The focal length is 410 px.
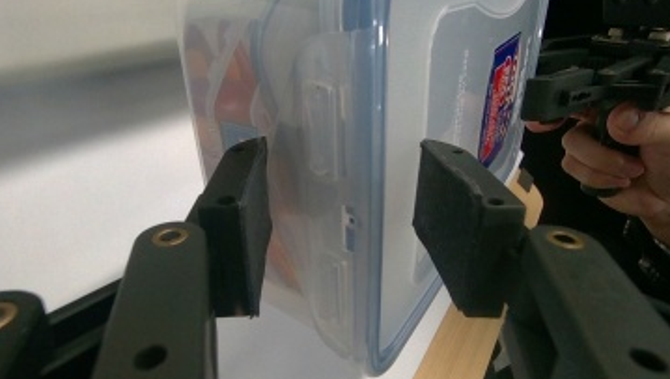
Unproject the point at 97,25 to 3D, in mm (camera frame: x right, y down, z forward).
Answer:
(-137, -95, 226)

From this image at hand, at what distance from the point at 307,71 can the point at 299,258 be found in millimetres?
65

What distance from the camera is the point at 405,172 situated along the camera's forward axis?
0.13 metres

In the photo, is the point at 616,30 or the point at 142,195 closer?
the point at 142,195

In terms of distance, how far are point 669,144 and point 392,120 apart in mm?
216

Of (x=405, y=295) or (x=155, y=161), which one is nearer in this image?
(x=405, y=295)

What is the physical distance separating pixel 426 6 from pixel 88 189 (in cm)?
16.9

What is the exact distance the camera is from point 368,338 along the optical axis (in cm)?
13.1

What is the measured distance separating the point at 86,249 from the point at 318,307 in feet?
0.36

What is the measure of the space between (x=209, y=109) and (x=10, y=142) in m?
0.11

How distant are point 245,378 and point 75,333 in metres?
0.13

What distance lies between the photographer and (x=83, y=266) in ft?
0.56

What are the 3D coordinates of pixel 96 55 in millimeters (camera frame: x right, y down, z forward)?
(-131, -74, 214)

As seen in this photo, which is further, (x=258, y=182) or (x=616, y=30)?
(x=616, y=30)

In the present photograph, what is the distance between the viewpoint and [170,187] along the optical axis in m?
0.21

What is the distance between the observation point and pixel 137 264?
6.7 centimetres

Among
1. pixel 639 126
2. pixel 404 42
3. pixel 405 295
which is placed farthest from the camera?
pixel 639 126

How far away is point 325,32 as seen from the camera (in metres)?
0.10

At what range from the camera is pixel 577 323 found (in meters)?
0.06

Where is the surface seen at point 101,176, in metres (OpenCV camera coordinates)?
(-0.116, -0.006, 0.195)

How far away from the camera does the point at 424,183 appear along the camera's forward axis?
11.1 cm

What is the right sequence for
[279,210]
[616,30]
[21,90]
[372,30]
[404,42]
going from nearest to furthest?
[372,30] → [404,42] → [279,210] → [21,90] → [616,30]

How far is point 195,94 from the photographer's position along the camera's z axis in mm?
144
